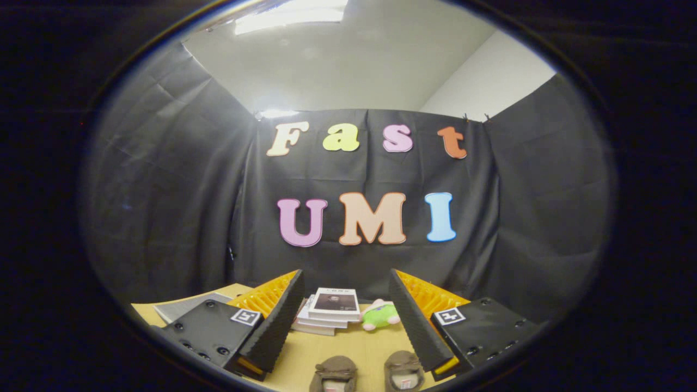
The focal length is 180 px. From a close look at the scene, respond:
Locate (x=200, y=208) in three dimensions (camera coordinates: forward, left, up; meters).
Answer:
(0.701, 0.820, -0.036)

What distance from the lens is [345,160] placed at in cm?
105.2

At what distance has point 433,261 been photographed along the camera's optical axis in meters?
0.860

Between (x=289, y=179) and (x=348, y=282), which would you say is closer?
(x=348, y=282)

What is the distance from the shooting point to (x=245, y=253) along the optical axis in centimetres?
91.1

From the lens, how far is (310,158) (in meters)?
1.067

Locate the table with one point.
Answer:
[365, 348]

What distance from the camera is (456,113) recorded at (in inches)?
52.12

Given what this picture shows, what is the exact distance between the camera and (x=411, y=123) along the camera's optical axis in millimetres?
1098

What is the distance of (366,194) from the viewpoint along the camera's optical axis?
3.259ft

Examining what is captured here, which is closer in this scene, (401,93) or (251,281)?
(251,281)

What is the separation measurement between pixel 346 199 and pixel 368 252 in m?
0.354

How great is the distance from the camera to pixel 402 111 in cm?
114.1

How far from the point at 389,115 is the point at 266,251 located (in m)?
1.322

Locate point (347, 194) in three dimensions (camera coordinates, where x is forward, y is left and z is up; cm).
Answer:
(99.5, 3.0, 5.3)

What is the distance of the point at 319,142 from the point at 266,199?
53.7 centimetres

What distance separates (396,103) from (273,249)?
223.1cm

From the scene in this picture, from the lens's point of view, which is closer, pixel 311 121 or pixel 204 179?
pixel 204 179
